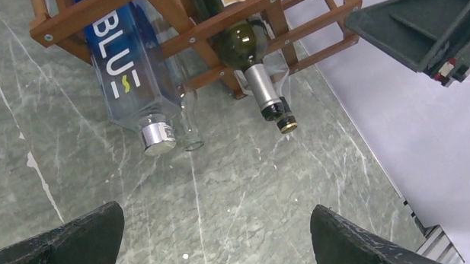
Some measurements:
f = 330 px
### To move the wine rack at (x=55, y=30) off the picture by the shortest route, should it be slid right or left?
left

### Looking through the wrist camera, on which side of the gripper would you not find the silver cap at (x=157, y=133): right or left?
right

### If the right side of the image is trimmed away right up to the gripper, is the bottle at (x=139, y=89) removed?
no

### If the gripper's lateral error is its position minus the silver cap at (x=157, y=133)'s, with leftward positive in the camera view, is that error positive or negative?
negative

